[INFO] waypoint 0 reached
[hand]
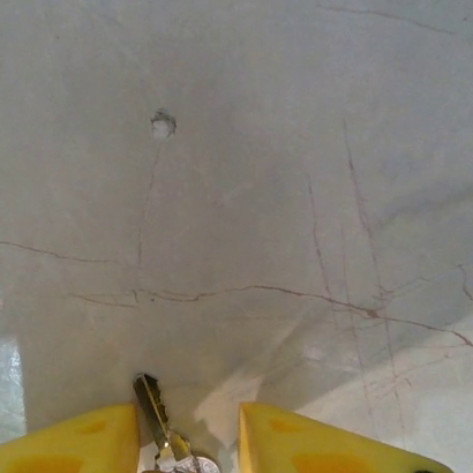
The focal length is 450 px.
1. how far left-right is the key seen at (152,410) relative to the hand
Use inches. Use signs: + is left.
+0.3
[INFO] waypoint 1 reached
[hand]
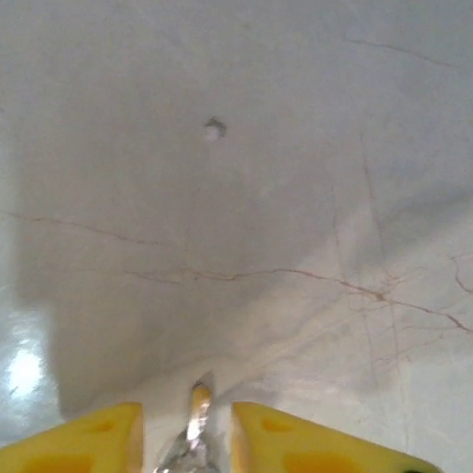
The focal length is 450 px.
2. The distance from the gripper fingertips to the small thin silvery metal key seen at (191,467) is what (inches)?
1.0
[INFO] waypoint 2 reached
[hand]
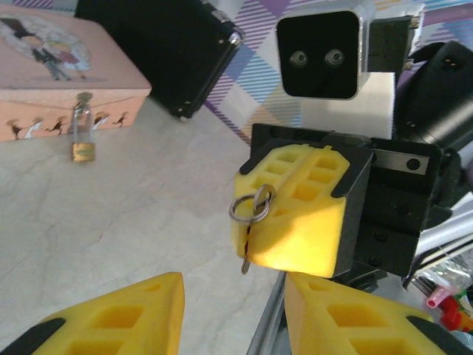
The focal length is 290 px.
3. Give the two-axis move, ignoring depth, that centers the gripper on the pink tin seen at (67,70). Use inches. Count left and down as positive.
+8.8, -1.3
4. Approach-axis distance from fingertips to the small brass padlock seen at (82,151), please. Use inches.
12.3
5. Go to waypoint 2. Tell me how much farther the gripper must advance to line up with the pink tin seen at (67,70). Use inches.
13.7
